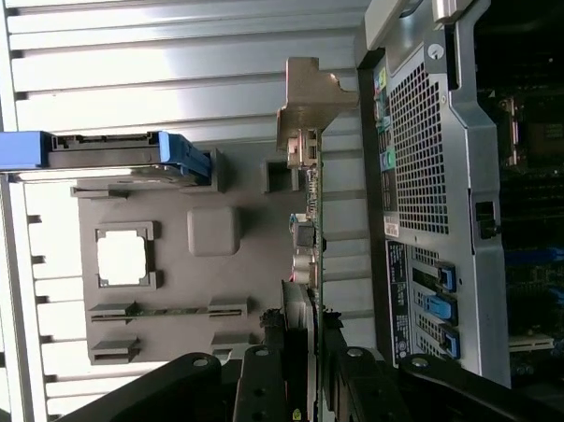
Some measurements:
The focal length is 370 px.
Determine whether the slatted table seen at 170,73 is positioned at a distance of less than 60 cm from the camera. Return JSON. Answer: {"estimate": true}
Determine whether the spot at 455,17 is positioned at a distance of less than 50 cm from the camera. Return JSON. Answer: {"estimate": true}
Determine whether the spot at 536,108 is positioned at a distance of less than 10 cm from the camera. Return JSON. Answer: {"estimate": false}
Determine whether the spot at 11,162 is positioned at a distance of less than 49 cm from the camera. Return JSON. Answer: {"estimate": true}
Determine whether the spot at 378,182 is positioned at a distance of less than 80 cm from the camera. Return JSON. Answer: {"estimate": true}
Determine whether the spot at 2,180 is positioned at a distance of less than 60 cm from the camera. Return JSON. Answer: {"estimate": true}
